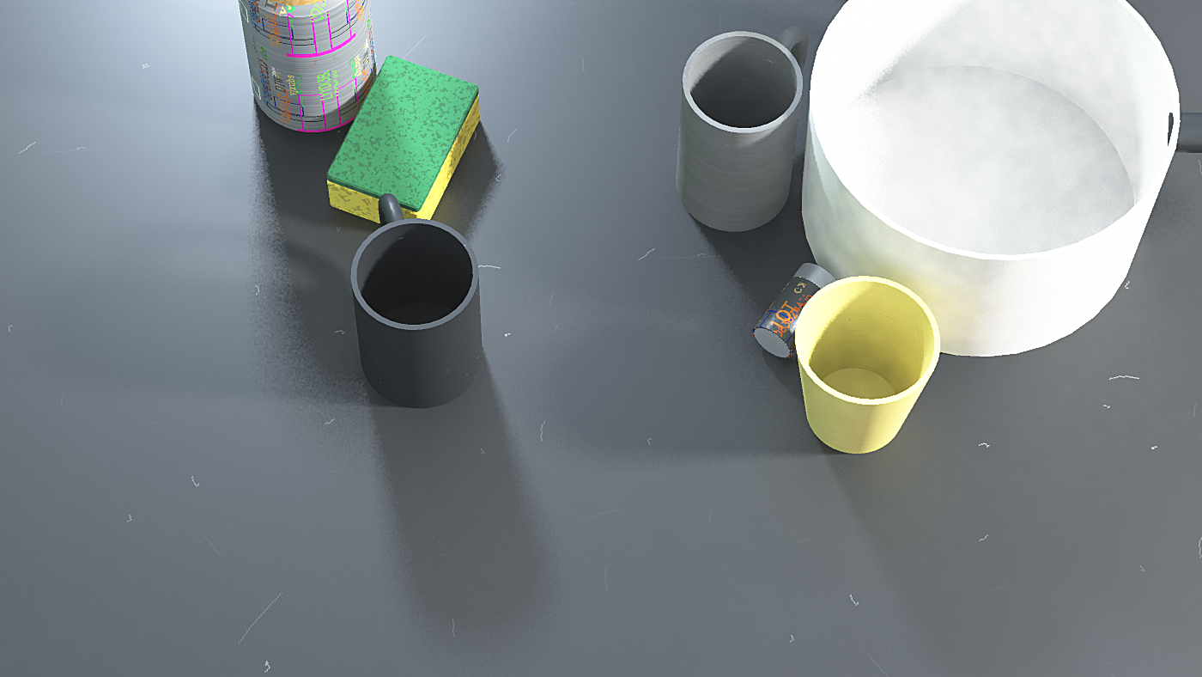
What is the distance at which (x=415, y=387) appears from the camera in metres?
1.69

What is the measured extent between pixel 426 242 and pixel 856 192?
234mm

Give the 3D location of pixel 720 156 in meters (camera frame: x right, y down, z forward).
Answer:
(0.066, -0.100, 1.700)

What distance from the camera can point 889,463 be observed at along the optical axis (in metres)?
1.70

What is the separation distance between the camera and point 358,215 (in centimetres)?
176.8

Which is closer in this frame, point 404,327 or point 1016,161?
point 404,327

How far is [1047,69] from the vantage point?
180.0 cm

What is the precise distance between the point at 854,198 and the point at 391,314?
274 millimetres

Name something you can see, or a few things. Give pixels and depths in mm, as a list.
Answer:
- pot [990,158]: 1789 mm
- mug [416,291]: 1729 mm

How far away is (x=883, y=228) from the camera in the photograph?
164.7cm

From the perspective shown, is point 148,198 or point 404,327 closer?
point 404,327

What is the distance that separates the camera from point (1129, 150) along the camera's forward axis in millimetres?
1774

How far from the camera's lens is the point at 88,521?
167.9 centimetres

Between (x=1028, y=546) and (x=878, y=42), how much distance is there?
0.30 metres

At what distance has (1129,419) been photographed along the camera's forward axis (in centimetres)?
171.6

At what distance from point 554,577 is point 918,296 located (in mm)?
247

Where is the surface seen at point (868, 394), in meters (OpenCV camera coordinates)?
(0.148, 0.031, 1.716)
